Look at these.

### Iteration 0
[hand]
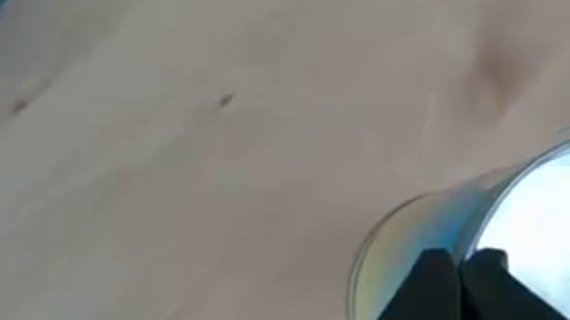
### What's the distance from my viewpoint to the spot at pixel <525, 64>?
30.2 cm

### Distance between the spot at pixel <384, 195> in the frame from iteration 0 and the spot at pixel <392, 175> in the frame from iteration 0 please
1.0 cm


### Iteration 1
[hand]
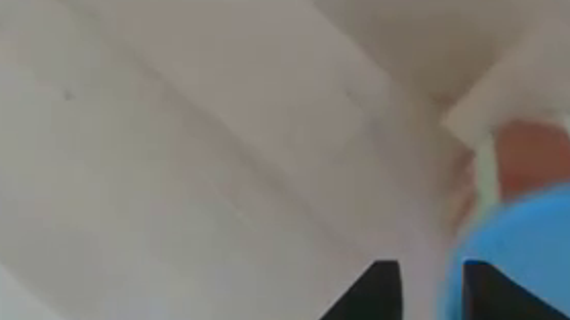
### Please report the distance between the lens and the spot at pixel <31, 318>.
24.7 cm

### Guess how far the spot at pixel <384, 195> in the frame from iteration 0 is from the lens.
28.2 cm

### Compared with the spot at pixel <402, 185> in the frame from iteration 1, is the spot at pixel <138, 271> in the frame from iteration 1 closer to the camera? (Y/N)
N


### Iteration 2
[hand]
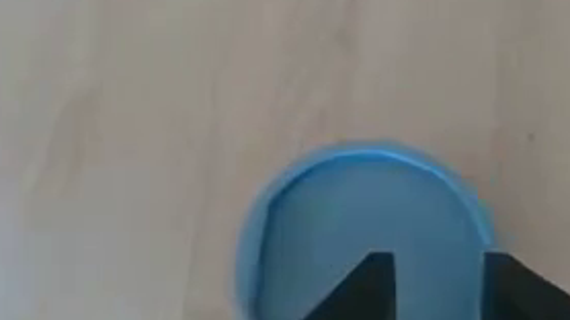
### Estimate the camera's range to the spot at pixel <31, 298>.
24.3 cm

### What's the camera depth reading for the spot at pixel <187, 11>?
23.6 cm

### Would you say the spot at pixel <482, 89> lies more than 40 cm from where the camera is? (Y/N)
N

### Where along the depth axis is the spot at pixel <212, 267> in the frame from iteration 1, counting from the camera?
22.2 cm

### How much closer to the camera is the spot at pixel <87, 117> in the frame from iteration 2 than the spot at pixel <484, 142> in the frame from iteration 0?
5.0 cm

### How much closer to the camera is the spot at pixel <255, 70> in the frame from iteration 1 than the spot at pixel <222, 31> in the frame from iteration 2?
3.3 cm

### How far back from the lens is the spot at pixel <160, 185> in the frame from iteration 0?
26.7 cm

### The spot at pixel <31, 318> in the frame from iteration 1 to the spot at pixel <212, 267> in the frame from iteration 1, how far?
7.3 cm

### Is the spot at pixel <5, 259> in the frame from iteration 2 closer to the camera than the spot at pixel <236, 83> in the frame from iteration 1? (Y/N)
N

